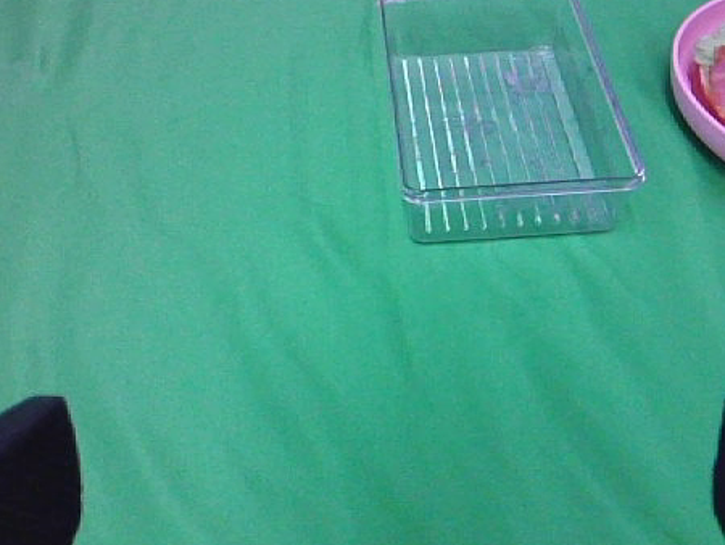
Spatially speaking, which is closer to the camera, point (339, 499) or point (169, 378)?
point (339, 499)

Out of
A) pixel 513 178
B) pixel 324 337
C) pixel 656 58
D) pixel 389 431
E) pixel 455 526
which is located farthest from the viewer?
pixel 656 58

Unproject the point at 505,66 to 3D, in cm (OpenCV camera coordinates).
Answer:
(10.0, -14.5, 55.2)

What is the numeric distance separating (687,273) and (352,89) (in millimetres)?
249

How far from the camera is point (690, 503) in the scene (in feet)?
1.194

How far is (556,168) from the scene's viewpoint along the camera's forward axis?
492 mm

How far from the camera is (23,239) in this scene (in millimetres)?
468

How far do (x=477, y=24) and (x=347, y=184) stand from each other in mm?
163

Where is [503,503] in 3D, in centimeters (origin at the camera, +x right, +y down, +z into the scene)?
(6.4, 10.5, 36.7)

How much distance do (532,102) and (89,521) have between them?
36.4 cm

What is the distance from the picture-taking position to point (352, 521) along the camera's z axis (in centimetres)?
36.4

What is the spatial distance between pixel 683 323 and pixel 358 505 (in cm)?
19.8

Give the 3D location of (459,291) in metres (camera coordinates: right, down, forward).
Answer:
(0.054, 0.010, 0.438)

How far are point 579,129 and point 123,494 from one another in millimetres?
344

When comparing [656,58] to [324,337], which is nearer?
[324,337]

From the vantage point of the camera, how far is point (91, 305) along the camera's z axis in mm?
439

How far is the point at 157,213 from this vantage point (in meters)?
0.478

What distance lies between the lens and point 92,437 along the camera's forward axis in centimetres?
39.3

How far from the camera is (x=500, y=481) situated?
37.3cm

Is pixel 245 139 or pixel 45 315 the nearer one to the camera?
pixel 45 315

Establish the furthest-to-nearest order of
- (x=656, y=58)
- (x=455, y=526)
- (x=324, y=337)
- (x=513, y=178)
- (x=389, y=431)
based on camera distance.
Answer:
1. (x=656, y=58)
2. (x=513, y=178)
3. (x=324, y=337)
4. (x=389, y=431)
5. (x=455, y=526)

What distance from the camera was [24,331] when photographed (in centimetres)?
43.0

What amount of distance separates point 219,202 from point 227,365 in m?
0.114
